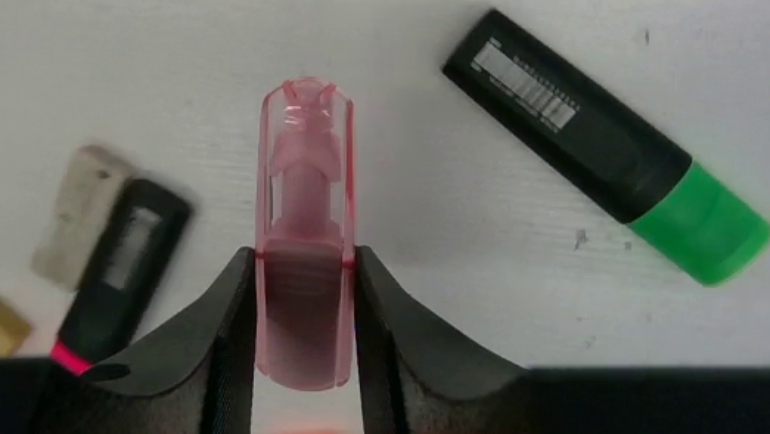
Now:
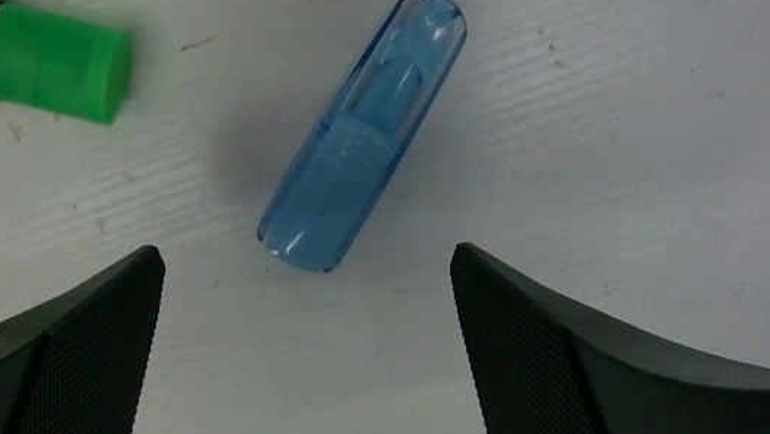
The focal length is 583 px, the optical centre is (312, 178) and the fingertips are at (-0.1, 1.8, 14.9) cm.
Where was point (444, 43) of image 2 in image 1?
out of view
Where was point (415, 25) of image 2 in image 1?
out of view
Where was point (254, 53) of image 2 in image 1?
out of view
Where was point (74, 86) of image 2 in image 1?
[714, 256]
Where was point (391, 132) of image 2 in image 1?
out of view
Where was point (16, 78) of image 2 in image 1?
[670, 225]
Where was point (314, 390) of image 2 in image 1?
out of view
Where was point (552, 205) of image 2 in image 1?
out of view
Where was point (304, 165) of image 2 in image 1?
out of view
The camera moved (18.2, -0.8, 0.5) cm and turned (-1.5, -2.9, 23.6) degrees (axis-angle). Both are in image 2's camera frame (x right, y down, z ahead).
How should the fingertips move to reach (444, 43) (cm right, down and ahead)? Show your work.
In image 1: out of view, so can't triangulate
Depth by eye: about 14.5 cm
Right of the camera = (x - centre x) * depth / focal length = (444 - 312) * 14.5 / 583 = 3.3 cm
Down from the camera = (y - centre y) * depth / focal length = (43 - 178) * 14.5 / 583 = -3.4 cm
From the fingertips = (right, down, depth) - fingertips = (3.3, -3.4, 14.5) - (-0.1, 1.8, 14.9) = (3.4, -5.2, -0.4) cm
Is that point where the fingertips would close? no
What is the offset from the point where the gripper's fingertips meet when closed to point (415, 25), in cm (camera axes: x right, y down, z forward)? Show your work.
In image 1: out of view, so can't triangulate
Depth by eye: about 14.5 cm
Right of the camera = (x - centre x) * depth / focal length = (415 - 312) * 14.5 / 583 = 2.6 cm
Down from the camera = (y - centre y) * depth / focal length = (25 - 178) * 14.5 / 583 = -3.8 cm
From the fingertips = (right, down, depth) - fingertips = (2.6, -3.8, 14.5) - (-0.1, 1.8, 14.9) = (2.7, -5.6, -0.4) cm
Is that point where the fingertips would close? no
